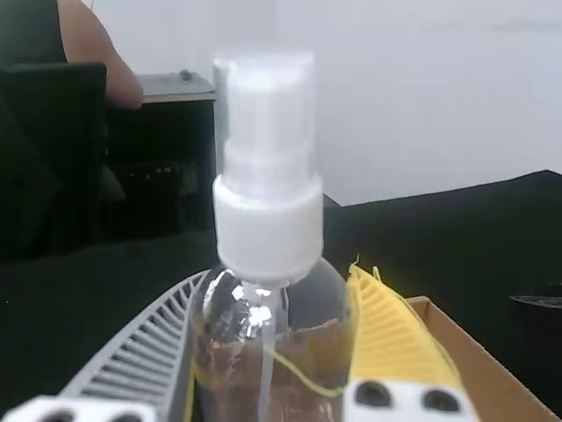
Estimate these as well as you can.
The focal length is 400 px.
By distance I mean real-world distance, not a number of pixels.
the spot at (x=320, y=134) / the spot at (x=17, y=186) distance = 97.5 cm
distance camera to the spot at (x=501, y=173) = 78.3 cm
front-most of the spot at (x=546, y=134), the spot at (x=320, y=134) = the spot at (x=546, y=134)
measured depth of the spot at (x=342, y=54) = 117.6 cm
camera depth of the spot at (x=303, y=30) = 133.6 cm
